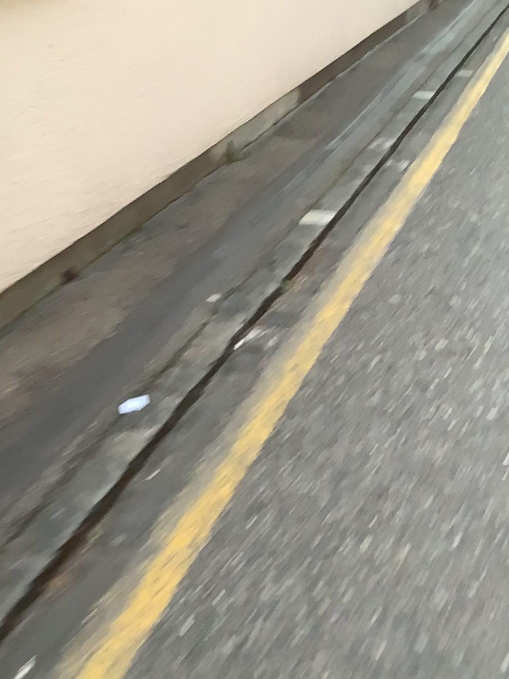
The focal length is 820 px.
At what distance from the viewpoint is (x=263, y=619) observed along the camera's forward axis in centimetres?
161

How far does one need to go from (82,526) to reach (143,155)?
2.00 metres

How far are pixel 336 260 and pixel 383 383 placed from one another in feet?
3.18

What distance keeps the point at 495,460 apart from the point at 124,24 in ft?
7.21

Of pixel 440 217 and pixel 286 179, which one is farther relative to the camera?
pixel 286 179

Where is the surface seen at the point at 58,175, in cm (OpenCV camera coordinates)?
(-69, -58, 287)

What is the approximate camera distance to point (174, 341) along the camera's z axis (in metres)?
2.61

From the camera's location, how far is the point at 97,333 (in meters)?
2.65

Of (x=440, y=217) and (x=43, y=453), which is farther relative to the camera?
(x=440, y=217)

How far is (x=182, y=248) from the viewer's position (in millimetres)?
3242

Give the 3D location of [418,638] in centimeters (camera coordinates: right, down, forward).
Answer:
(30, 56, 154)

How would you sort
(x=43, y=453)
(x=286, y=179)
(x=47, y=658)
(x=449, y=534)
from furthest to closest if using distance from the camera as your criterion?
(x=286, y=179)
(x=43, y=453)
(x=449, y=534)
(x=47, y=658)

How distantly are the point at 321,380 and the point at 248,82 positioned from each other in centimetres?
259

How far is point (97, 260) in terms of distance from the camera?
3.16 metres

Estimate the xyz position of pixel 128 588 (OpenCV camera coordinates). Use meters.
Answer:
(-0.26, 0.52, 1.70)

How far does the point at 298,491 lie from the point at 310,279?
125 centimetres

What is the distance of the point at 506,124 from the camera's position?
477cm

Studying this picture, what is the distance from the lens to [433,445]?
6.78 ft

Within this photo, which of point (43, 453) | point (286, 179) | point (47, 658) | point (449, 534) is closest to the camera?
point (47, 658)

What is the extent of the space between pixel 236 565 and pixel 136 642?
0.92 ft

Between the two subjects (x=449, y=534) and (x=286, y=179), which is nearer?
(x=449, y=534)

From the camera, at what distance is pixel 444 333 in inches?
102

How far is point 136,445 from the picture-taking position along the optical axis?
2118 millimetres
